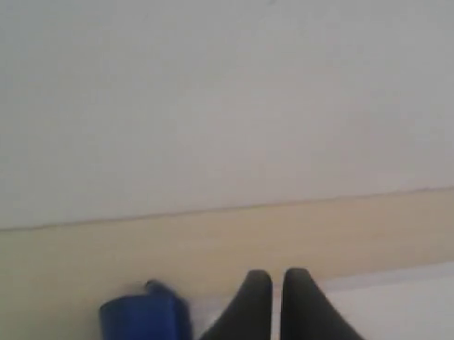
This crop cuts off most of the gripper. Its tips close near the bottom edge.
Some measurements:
1. What three-part shift, in the hand's frame, reaches the blue cloth seen at (140,339), in millimetres?
125 mm left, 185 mm down, 239 mm forward
